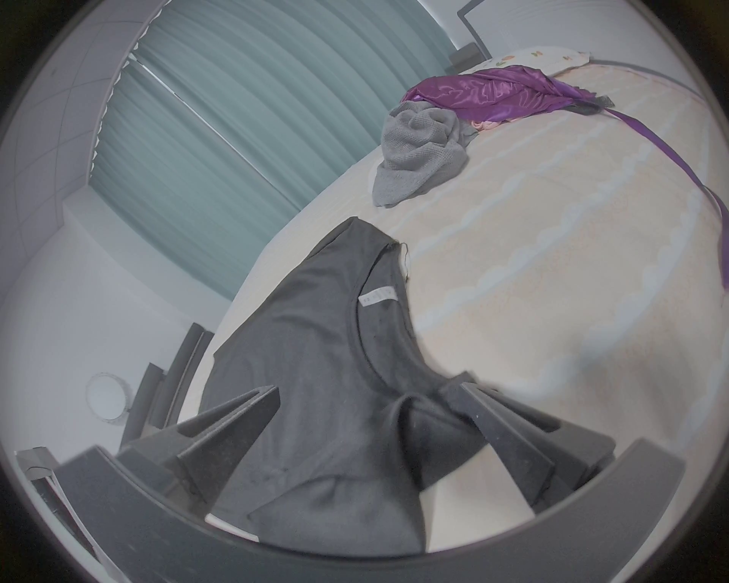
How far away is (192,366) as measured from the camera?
5.059 feet

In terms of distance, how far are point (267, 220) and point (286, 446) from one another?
5.823ft

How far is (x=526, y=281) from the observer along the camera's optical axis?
4.26 inches

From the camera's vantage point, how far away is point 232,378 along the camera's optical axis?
0.322 metres

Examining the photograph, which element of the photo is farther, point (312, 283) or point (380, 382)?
point (312, 283)

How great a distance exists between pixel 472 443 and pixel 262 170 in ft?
5.792

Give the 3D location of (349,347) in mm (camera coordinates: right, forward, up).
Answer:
(-13, 174, -51)

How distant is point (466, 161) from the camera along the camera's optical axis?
0.240m

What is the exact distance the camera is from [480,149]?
237 mm

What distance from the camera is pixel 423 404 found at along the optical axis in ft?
0.328

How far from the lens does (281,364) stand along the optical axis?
0.233 m

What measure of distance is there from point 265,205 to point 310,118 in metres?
0.763

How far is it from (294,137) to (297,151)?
102 millimetres

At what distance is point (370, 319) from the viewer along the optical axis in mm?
178

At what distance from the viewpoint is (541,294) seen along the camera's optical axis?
97mm

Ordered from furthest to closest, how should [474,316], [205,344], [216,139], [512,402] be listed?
1. [205,344]
2. [216,139]
3. [474,316]
4. [512,402]

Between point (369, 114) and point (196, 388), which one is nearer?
point (196, 388)

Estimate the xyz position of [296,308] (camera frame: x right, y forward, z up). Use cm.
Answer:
(-10.0, 28.3, -2.6)

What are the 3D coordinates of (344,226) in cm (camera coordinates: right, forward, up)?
(-3.4, 32.9, 11.1)

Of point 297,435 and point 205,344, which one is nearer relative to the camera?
point 297,435

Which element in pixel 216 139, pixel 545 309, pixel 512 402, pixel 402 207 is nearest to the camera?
pixel 512 402

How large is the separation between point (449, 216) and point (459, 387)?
6.82 inches

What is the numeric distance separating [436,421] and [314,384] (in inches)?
4.82
